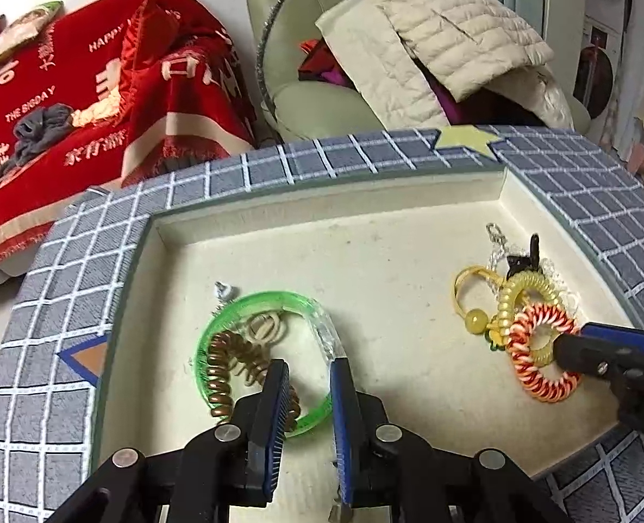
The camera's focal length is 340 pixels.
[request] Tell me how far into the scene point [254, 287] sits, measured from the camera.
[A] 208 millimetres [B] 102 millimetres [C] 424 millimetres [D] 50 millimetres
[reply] [A]
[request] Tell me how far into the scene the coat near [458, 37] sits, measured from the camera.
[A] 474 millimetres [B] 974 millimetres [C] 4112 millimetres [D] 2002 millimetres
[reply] [A]
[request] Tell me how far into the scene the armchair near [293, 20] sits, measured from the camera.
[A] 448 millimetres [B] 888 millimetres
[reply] [B]
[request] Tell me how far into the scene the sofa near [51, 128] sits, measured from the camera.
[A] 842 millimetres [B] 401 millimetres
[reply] [A]
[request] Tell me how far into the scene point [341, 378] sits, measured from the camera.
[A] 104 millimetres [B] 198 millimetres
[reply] [A]
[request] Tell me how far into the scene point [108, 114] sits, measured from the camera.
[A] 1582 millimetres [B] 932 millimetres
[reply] [B]
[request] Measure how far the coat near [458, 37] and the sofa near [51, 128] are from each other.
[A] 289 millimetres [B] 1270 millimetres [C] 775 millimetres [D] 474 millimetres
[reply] [B]
